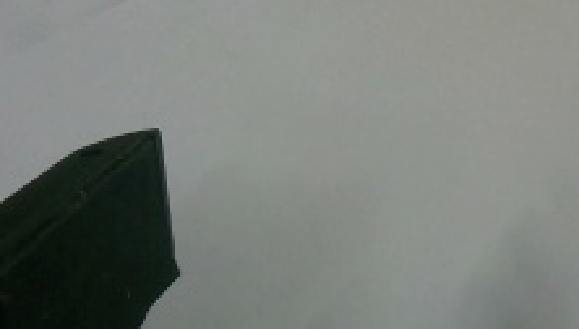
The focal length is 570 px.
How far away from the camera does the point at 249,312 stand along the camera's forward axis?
0.14m

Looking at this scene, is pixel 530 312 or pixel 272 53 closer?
pixel 530 312

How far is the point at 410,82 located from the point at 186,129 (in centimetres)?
7.5

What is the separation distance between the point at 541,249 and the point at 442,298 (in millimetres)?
35

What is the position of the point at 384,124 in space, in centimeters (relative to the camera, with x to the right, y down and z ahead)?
(3.1, -1.3, 17.9)

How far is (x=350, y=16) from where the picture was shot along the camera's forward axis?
208 mm

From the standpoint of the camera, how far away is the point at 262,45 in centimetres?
19.6

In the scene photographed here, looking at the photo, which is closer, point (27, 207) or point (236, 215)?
point (27, 207)

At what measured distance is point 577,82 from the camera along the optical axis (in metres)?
0.20

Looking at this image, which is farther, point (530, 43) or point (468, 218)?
point (530, 43)

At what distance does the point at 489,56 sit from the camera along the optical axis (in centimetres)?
20.0

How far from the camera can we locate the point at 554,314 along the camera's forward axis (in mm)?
143

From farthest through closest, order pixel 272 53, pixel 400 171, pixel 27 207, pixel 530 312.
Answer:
pixel 272 53 → pixel 400 171 → pixel 530 312 → pixel 27 207

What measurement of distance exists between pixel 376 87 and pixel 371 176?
0.119 feet

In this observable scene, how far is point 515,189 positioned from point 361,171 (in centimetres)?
4.8

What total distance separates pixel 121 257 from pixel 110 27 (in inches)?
5.33

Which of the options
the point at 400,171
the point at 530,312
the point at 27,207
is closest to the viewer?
the point at 27,207

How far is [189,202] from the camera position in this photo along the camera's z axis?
15.9 cm

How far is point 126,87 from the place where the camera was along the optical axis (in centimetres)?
18.2

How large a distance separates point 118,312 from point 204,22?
0.14m

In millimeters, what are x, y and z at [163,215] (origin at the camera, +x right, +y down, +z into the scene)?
(-18, 7, 88)

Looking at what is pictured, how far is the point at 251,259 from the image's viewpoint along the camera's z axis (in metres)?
0.15

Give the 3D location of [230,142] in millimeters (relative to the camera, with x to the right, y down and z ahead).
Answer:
(-16, -7, 172)
